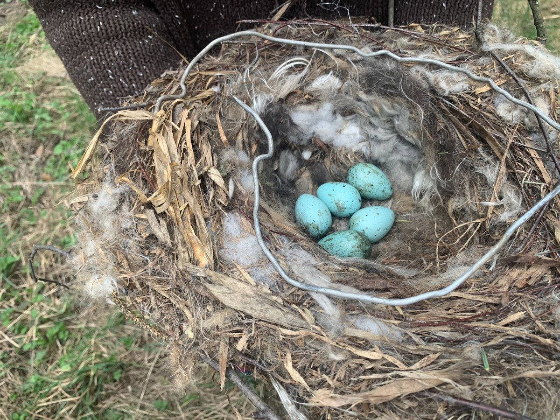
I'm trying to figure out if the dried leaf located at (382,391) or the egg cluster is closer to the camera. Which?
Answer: The dried leaf
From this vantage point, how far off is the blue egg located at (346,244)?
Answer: 0.454 metres
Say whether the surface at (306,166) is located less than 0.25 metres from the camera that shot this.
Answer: Nope
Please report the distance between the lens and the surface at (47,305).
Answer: 0.616 metres
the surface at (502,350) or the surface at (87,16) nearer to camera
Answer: The surface at (502,350)
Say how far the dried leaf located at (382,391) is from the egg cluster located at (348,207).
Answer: 0.182 metres
